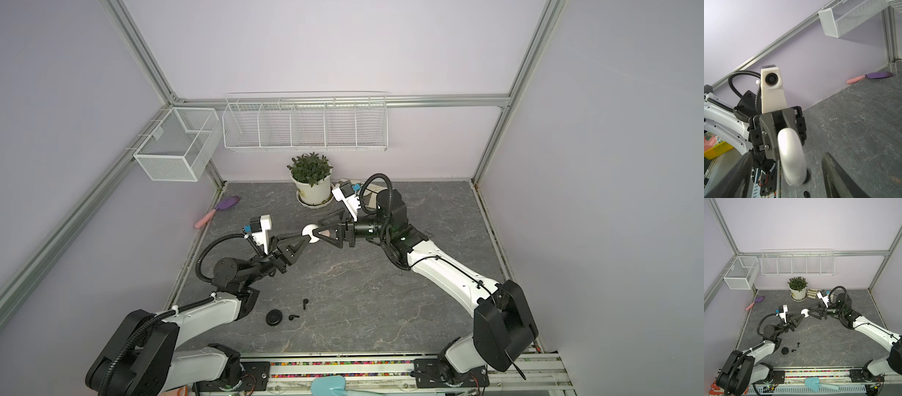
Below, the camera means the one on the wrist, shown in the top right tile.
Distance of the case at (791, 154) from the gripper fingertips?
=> The fingertips are 0.9cm from the case at (791, 154).
